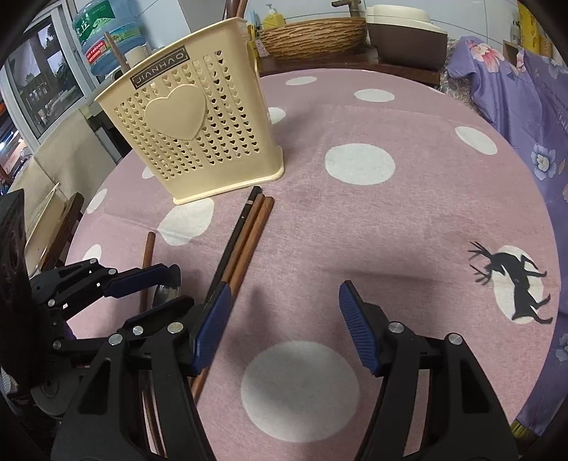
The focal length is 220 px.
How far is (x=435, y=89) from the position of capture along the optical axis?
286mm

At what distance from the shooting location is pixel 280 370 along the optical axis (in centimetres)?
11.2

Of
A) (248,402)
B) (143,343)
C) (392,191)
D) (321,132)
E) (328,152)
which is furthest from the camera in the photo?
(321,132)

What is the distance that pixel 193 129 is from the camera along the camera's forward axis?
15.7 cm

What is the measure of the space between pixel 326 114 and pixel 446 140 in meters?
0.168

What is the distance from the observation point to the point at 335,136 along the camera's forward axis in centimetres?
23.4

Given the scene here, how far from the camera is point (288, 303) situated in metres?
0.137

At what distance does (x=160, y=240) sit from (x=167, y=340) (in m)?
0.163

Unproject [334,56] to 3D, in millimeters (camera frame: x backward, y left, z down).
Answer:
(-508, -153, -532)

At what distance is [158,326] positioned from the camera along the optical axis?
4.33 inches

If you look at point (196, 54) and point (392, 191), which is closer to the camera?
point (196, 54)

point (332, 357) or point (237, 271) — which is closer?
point (332, 357)

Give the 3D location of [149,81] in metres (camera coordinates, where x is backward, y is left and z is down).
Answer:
(-0.113, 0.103, -0.112)

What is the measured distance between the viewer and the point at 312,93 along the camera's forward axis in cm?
33.7

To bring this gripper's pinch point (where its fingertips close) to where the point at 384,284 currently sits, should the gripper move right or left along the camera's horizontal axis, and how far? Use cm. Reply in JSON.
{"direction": "right", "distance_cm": 6.4}

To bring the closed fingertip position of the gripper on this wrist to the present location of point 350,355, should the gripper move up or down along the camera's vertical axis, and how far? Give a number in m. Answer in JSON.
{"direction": "down", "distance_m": 0.038}

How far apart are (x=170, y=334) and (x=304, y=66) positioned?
0.675 m

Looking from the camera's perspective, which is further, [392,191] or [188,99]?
[392,191]

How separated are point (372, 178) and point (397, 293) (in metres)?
0.107

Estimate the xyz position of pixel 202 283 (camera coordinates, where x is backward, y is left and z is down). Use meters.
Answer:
(-0.160, 0.065, 0.043)

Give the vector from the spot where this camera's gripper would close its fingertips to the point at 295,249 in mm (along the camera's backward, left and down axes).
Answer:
(-30, -7, -21)

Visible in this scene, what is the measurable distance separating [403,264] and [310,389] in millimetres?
100

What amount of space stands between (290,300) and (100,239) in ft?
0.984

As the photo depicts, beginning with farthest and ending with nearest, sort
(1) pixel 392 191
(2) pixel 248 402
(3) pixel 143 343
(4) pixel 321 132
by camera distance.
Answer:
(4) pixel 321 132 → (1) pixel 392 191 → (2) pixel 248 402 → (3) pixel 143 343

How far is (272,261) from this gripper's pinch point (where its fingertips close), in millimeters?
34

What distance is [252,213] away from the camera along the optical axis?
0.185 m

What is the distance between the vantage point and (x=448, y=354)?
0.053m
